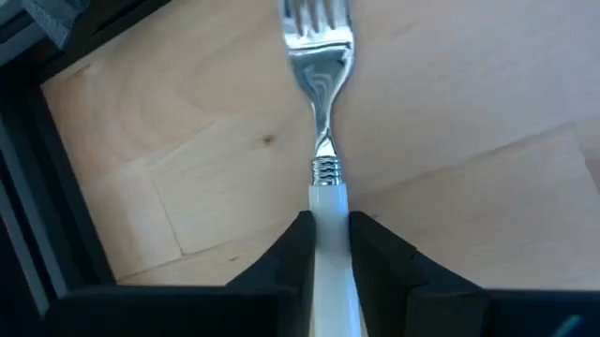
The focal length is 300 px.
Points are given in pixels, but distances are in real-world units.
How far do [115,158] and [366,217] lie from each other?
112mm

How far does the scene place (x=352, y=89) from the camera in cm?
10.2

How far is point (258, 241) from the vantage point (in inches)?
4.84

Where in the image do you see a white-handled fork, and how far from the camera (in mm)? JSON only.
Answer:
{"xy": [322, 111], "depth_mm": 104}

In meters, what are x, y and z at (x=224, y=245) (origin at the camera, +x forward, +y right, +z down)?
(0.127, -0.033, 0.031)

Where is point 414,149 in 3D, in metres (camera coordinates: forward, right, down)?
(0.101, 0.037, -0.008)

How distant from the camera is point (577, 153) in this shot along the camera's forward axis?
0.092 meters

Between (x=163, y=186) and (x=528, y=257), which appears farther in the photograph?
(x=163, y=186)

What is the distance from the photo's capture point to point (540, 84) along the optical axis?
0.092 metres

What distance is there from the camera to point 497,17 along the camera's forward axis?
9.3 cm

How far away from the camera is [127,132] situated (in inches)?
5.18

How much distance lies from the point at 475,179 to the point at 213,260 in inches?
4.18

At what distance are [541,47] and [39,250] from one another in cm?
20.7

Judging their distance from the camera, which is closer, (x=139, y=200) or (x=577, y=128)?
(x=577, y=128)

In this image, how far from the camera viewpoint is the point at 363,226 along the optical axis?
9.3 cm

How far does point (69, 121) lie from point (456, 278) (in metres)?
0.165

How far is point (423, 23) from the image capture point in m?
0.095

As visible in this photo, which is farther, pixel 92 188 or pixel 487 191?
pixel 92 188
